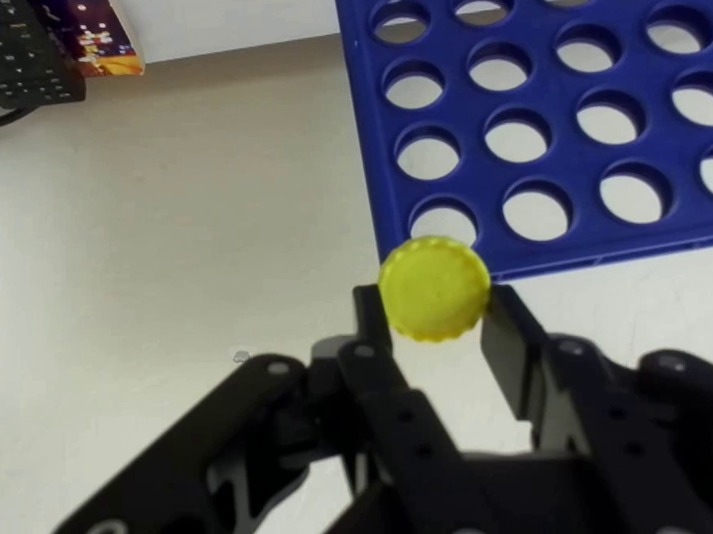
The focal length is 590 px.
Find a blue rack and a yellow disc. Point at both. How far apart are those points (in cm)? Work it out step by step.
Blue rack: at (605, 20), depth ≈ 22.8 cm
Yellow disc: at (435, 277), depth ≈ 16.5 cm
Offset in the image plane ≈ 12.5 cm
Depth offset = 22.8 - 16.5 = 6.3 cm
Straight-line distance = √(offset in the image plane² + depth offset²) = √(12.5² + 6.3²) = 14.0 cm
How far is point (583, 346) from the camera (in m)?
0.127
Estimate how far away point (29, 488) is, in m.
0.392
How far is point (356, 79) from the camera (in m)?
0.234
